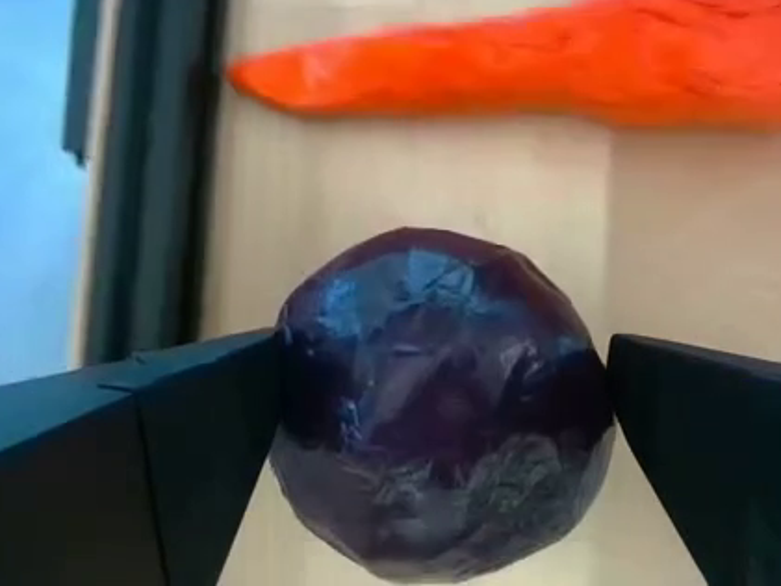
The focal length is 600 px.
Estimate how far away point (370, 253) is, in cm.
9.9
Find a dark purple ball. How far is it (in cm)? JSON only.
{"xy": [440, 405], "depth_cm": 8.6}
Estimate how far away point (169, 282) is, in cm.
14.0
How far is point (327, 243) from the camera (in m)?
0.14
